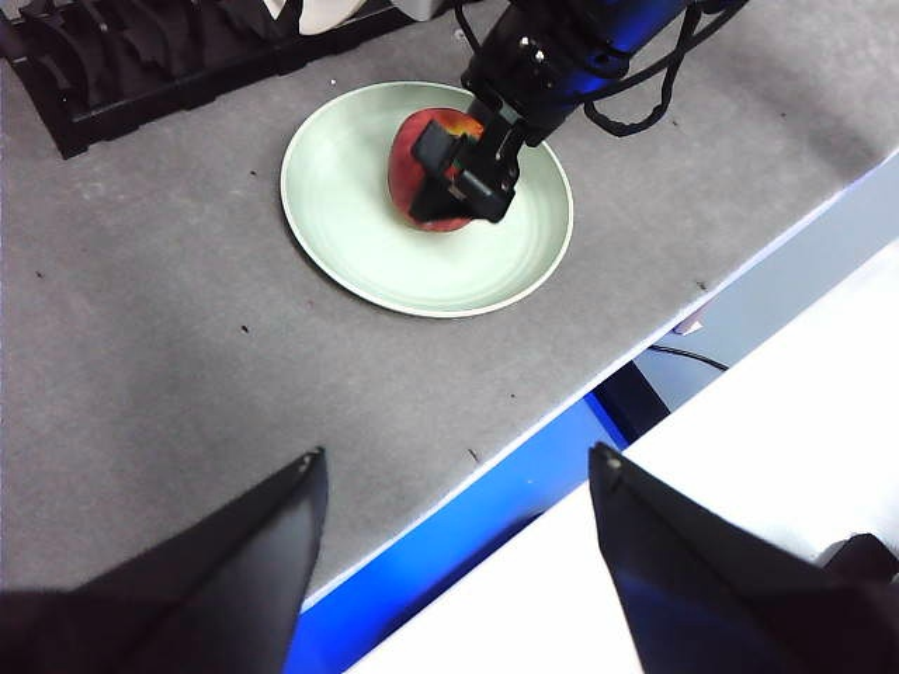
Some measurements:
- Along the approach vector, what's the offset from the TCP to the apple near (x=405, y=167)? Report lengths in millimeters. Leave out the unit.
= 302
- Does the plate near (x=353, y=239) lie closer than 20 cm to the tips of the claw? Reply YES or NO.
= NO.
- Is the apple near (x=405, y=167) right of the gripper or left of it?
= left
